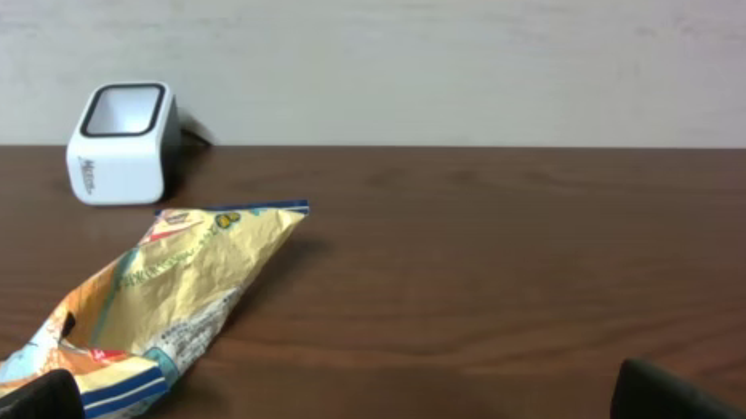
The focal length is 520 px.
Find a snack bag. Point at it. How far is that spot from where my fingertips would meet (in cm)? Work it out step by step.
Where the fingertips would meet: pixel (338, 417), depth ≈ 9.5 cm
Snack bag: pixel (132, 327), depth ≈ 31.7 cm
Ahead = object depth - fingertip depth = 31.7 - 9.5 = 22.2 cm
Right of the fingertips ≈ -12.7 cm
Down from the fingertips ≈ 2.7 cm
Total distance = √(ahead² + right² + down²) = √(22.2² + (-12.7)² + 2.7²) = 25.7 cm
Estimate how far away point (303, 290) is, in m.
0.38
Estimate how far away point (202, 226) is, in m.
0.34
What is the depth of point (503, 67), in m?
0.56
